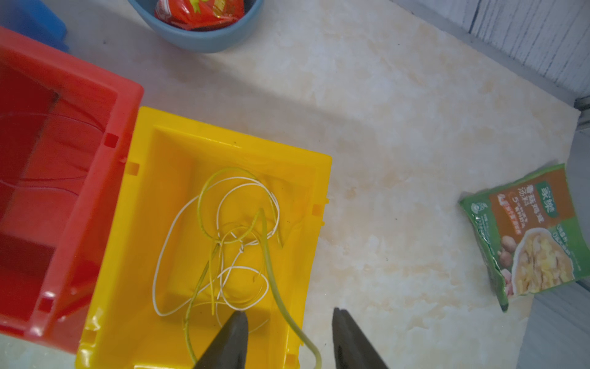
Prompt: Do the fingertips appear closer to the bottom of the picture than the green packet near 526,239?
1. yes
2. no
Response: 1

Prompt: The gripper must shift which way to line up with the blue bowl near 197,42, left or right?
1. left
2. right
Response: 1

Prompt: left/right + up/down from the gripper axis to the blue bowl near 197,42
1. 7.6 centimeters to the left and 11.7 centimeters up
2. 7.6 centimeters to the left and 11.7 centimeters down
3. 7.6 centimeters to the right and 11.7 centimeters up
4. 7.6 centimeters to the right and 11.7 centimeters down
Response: 1

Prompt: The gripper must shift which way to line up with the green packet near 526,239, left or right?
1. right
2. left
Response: 1

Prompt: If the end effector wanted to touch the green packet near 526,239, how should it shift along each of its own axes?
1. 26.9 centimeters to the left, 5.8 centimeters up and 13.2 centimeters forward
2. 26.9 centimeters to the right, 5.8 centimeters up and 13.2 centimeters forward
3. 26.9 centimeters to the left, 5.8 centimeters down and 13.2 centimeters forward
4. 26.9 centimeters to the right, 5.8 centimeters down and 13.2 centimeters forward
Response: 4

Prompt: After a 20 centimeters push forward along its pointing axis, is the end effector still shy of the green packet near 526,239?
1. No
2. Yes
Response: 1

